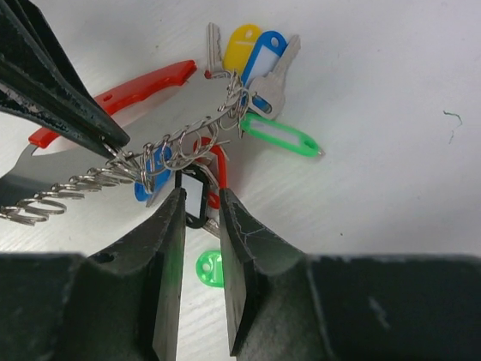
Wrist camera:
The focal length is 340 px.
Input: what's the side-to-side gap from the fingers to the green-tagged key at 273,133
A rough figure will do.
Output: right 4 cm
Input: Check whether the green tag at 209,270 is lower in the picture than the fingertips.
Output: yes
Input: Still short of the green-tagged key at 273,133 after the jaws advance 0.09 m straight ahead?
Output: no
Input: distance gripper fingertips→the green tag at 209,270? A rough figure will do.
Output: about 8 cm
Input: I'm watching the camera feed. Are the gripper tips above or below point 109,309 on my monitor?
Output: above
